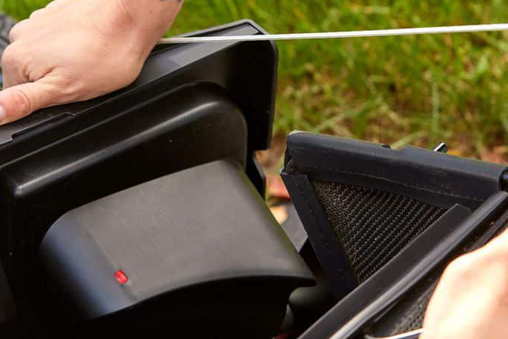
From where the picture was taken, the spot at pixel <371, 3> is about 1821 mm away.
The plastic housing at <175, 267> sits 985 mm from the camera.
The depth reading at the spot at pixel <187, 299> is 988 mm.
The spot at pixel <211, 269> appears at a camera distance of 990 mm.
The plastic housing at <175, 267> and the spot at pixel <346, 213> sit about 132 mm from each other.
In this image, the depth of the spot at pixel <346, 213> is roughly 1043 mm.
